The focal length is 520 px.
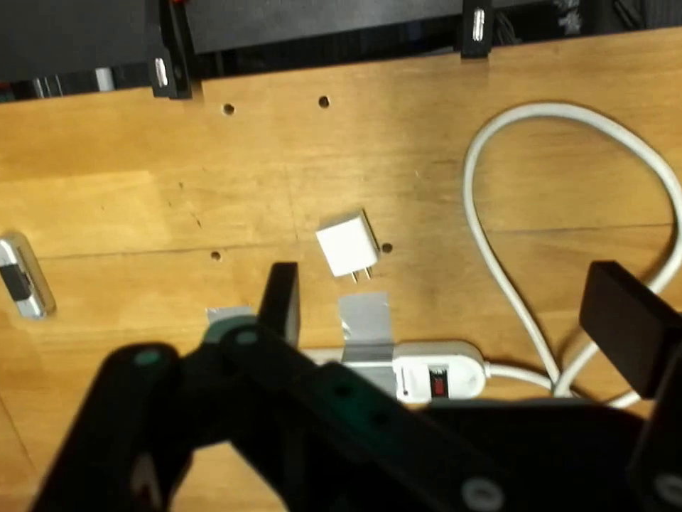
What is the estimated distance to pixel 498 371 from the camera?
47.1 cm

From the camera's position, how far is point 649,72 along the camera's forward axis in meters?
0.367

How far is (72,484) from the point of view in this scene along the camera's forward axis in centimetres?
7.3

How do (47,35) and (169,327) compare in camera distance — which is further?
(169,327)

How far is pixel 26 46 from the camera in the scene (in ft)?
1.474

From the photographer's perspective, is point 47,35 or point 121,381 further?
point 47,35

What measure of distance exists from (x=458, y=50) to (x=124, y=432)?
0.374 m

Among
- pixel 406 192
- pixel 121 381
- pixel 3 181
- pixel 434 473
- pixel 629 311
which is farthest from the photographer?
pixel 3 181

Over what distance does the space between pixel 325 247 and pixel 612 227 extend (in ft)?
0.772

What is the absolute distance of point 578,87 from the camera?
0.380 metres

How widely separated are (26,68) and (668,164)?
52.6cm

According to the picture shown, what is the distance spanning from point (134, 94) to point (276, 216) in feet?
0.516

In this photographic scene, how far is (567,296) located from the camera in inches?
17.37

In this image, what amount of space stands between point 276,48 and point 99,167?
20.1cm

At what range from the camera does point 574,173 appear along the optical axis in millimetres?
402

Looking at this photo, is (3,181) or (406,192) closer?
(406,192)

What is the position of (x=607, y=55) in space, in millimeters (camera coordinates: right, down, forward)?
(192, -144, 369)

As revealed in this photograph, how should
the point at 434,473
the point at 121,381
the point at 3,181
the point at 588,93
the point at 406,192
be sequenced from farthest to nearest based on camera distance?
the point at 3,181 > the point at 406,192 > the point at 588,93 > the point at 121,381 > the point at 434,473

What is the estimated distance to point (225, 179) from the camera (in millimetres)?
465

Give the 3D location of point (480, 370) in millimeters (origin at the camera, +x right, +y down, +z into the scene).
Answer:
(125, 103, 462)

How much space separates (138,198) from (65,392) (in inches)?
10.58

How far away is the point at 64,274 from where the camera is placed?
1.768 ft

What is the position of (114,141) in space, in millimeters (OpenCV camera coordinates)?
(-201, -102, 472)
